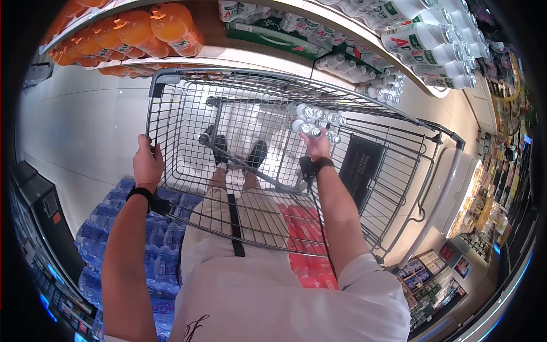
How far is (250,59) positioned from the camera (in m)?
0.531

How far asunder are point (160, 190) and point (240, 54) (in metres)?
1.022

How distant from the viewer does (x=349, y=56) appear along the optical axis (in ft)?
1.482

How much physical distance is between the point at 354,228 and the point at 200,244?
388mm

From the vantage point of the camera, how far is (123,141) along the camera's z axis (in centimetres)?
103.2

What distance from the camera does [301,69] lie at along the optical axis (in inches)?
22.67

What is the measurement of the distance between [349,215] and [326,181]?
109 mm

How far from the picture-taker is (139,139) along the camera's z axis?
30.1 centimetres

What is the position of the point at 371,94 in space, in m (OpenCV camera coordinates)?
(0.364, -0.292, 0.558)

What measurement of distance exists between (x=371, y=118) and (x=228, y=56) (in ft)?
4.003

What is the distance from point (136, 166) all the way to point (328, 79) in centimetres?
69.9

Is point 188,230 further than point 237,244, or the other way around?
point 188,230

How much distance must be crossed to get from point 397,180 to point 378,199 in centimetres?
9.1

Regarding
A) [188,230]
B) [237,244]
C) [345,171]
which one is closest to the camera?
[237,244]

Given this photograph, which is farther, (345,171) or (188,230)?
(345,171)

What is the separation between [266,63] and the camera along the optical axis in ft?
1.793

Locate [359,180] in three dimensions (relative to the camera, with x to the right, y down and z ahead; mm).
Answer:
(285, 36, 562)

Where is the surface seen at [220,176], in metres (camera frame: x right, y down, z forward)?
(-0.379, 0.043, 1.131)

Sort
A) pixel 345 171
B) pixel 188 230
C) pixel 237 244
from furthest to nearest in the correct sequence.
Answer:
1. pixel 345 171
2. pixel 188 230
3. pixel 237 244

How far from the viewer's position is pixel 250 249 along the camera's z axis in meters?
0.396

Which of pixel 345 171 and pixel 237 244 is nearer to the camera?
pixel 237 244

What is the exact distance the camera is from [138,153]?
0.996ft

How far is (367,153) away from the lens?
0.539m
